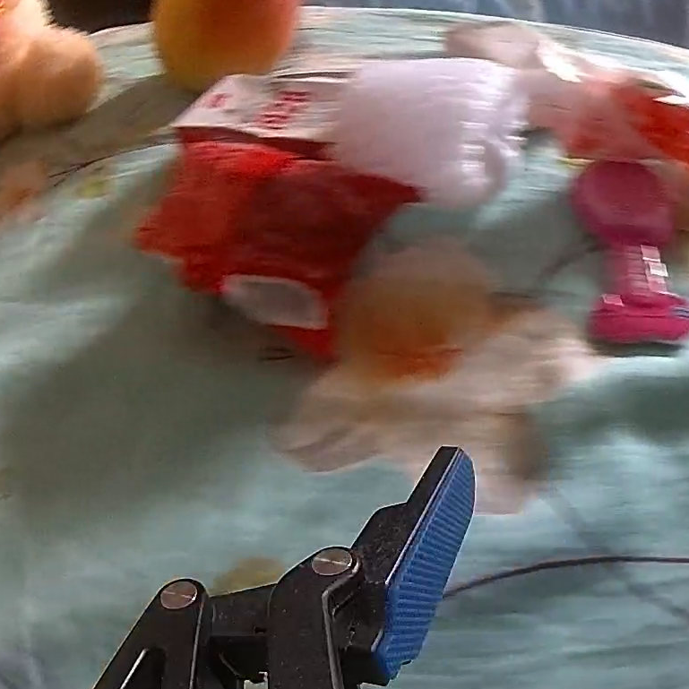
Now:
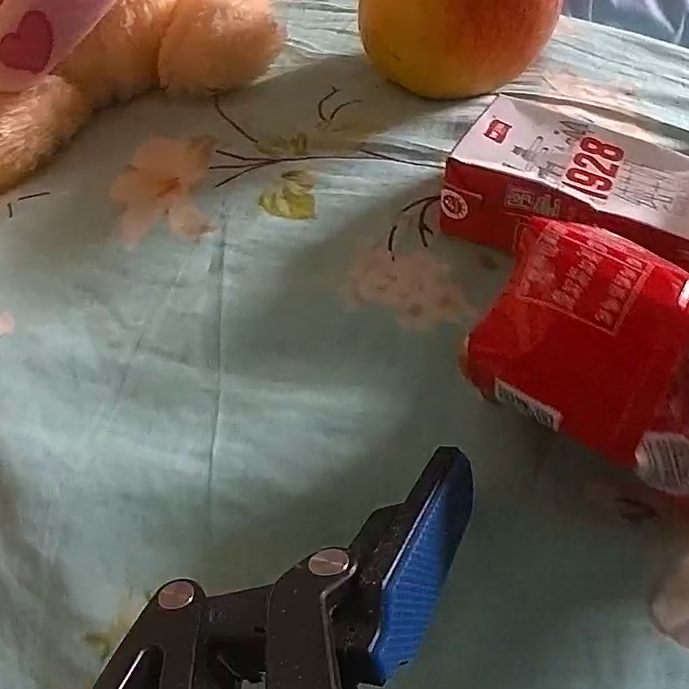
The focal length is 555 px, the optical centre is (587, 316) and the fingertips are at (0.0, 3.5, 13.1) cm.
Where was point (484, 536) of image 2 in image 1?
[163, 378]
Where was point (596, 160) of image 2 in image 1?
[285, 105]
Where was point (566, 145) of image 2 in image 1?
[266, 100]
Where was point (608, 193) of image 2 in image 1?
[285, 125]
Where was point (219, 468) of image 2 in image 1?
[22, 358]
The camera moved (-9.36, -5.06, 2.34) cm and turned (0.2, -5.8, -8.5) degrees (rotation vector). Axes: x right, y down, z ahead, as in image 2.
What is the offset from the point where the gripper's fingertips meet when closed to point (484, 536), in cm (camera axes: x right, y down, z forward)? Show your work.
In image 1: (163, 378)
Lens distortion: too large to triangulate
Estimated depth ≈ 12.2 cm
Right of the camera ≈ -2.4 cm
Down from the camera ≈ 5.2 cm
Offset = (right, down, depth) - fingertips = (-2.4, 5.2, 12.2) - (0.0, 3.5, 13.1) = (-2.4, 1.7, -0.9) cm
Between the fingers? maybe
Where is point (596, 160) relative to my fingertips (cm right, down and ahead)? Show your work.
In image 1: (285, 105)
Lens distortion: too large to triangulate
Estimated depth ≈ 17.9 cm
Right of the camera ≈ 0.3 cm
Down from the camera ≈ -5.2 cm
Offset = (right, down, depth) - fingertips = (0.3, -5.2, 17.9) - (0.0, 3.5, 13.1) = (0.3, -8.7, 4.8) cm
Between the fingers? no
